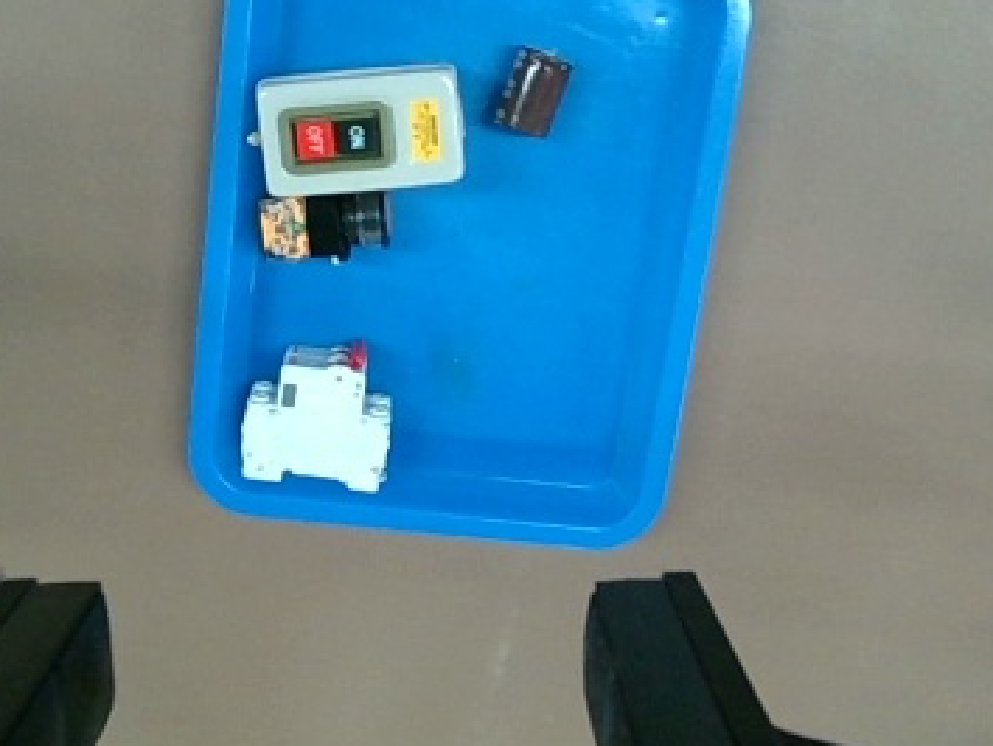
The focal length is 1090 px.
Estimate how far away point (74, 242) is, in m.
0.593
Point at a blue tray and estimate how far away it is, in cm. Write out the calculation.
Pixel: (525, 312)
Endpoints: (210, 196), (709, 251)
Size in pixels = √((709 - 210)² + (251 - 196)²) = 502 px
Physical size ≈ 26.3 cm
Depth = focal length × physical size / size in pixels = 1090 × 26.3 / 502 = 57.1 cm
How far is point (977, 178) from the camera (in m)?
0.596
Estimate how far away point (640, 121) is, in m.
0.586
